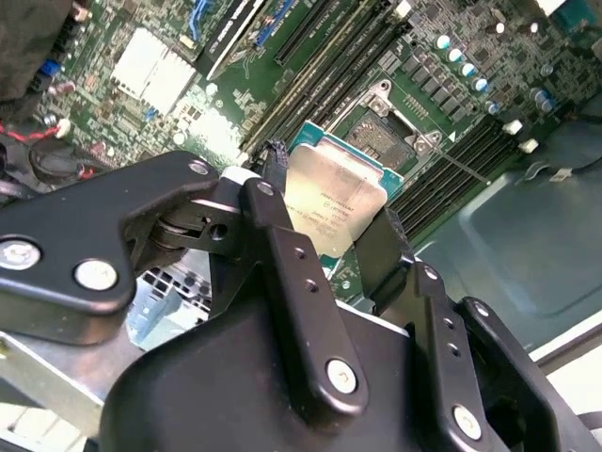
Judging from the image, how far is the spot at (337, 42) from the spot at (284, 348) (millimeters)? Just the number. 236
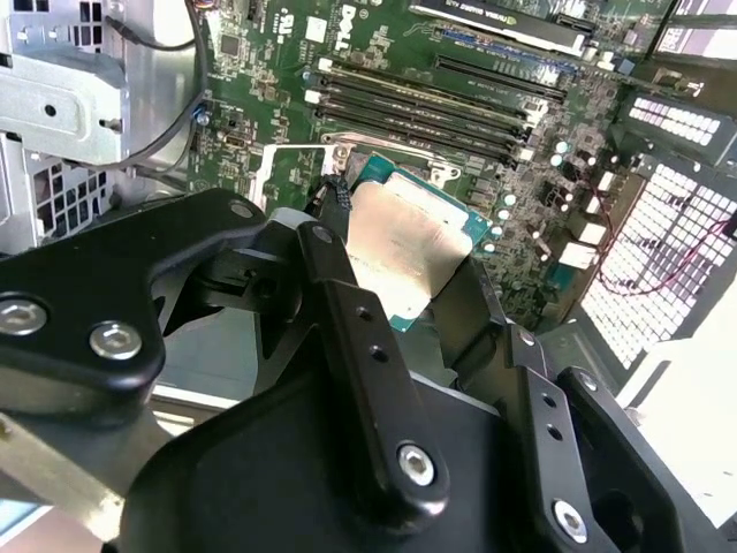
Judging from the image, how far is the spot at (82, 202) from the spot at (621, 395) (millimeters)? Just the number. 374
